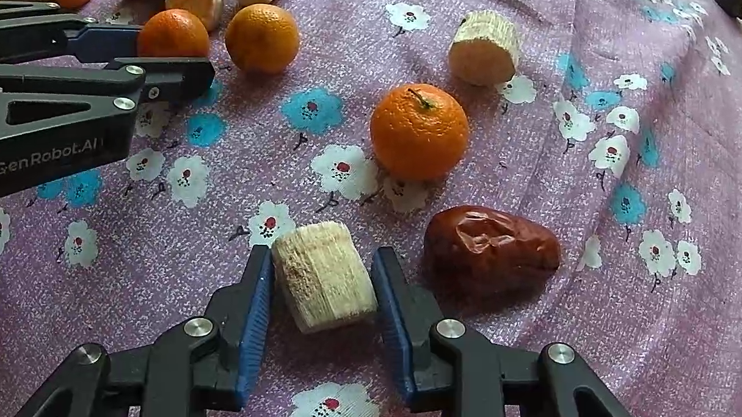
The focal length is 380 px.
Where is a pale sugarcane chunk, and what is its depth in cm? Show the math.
Pixel: (325, 276)
Edge pixels: (283, 292), (362, 260)
Apparent size = √((362 − 283)² + (292 − 260)²) = 85 px
Real size ≈ 2.4 cm
Depth = focal length × real size ÷ apparent size = 380 × 2.4 ÷ 85 = 10.7 cm
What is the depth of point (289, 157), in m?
0.15
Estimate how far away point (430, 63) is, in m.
0.17
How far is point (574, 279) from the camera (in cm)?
11.7
